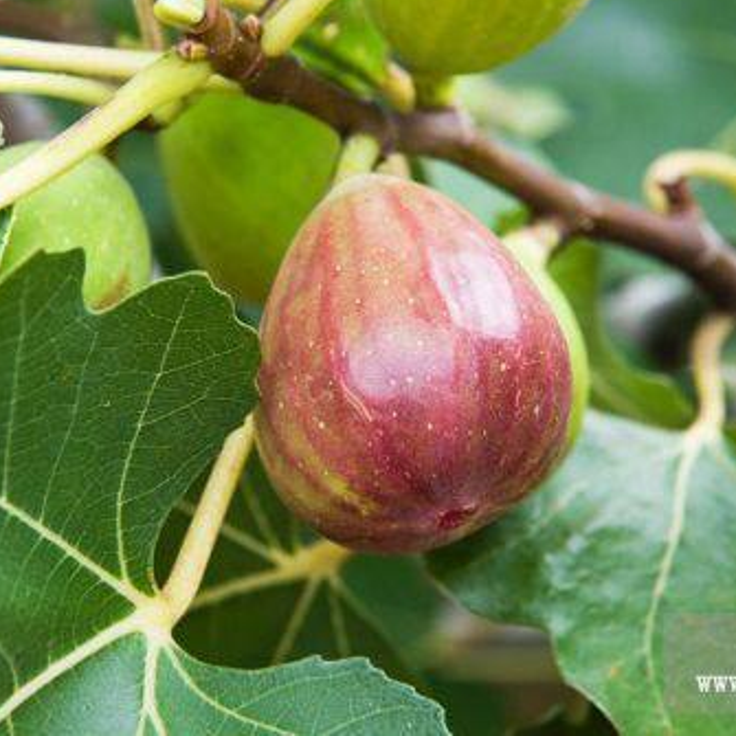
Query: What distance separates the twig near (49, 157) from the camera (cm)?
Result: 30.5 centimeters
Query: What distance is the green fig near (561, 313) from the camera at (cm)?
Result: 32.5 centimeters
